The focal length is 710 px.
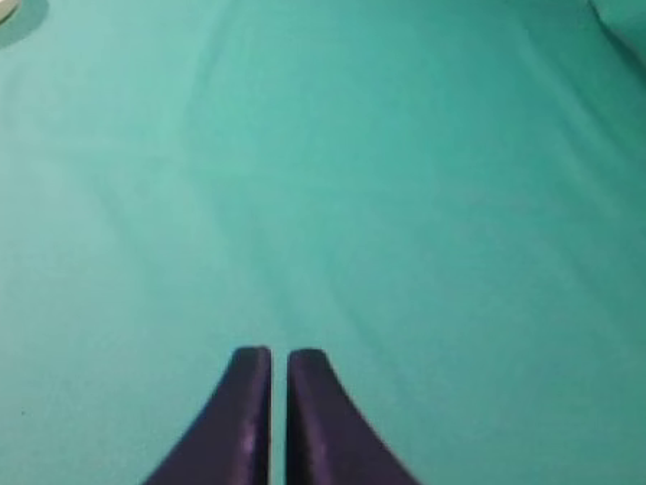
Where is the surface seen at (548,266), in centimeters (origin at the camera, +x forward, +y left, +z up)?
(36.4, -11.1, -1.1)

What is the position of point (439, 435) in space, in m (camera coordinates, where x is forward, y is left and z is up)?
(0.282, -0.044, -0.073)

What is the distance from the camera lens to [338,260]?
350 mm

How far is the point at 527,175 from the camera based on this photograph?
0.423 metres

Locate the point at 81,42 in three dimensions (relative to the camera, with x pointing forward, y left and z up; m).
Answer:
(0.495, 0.173, 0.143)

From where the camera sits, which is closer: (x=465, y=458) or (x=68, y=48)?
(x=465, y=458)

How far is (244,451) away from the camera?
8.6 centimetres

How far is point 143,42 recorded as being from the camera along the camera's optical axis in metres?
0.504

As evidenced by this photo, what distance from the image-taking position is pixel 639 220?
40.1 cm

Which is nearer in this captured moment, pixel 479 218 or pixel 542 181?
pixel 479 218

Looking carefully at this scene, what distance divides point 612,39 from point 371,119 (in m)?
0.250

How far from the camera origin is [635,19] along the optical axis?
56.3cm

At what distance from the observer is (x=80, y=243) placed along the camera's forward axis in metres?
0.340

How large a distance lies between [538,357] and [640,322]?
0.192 feet

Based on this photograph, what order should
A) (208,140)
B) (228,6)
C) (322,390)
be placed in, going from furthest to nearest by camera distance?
(228,6)
(208,140)
(322,390)

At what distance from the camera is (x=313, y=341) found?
1.017ft

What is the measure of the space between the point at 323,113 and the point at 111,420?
25.1 centimetres

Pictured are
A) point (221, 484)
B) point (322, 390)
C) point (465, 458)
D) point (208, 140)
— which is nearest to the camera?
point (221, 484)

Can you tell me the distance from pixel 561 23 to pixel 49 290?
1.550 ft

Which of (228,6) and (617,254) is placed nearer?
(617,254)

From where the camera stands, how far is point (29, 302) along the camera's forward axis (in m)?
0.308

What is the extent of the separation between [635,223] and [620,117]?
117 mm

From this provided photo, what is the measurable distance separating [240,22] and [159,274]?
28.7 centimetres
